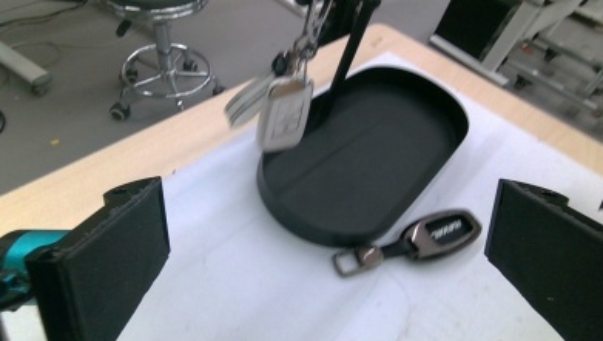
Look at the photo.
From the viewpoint, the spot at pixel (284, 189) is farther than the spot at pixel (574, 275) by approximately 10.1 inches.
The pale rectangular tag at (281, 114) and the spot at pixel (290, 337) sit about 7.1 inches from each other.
Between the spot at pixel (94, 48) and the spot at pixel (188, 59), the distance is 17.2 inches.
